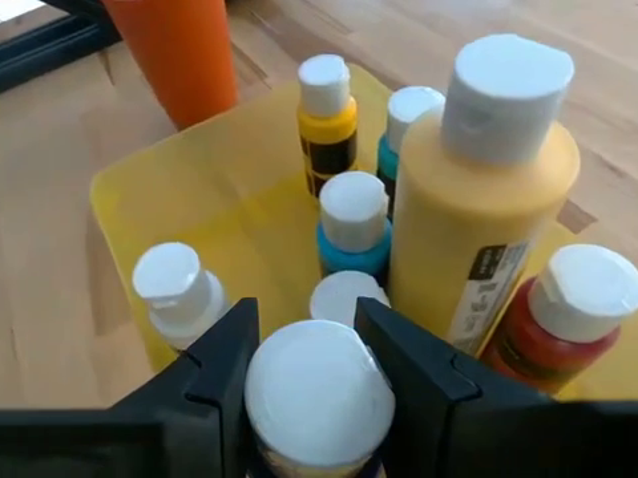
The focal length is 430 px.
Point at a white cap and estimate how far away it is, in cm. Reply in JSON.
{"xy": [511, 79], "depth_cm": 10.2}
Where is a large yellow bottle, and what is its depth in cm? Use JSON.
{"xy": [488, 171], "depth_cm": 11.6}
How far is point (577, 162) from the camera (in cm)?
11.8
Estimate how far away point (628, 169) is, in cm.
27.5
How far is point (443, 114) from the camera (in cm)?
11.7
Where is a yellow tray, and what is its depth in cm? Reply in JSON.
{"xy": [206, 191], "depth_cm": 30.2}
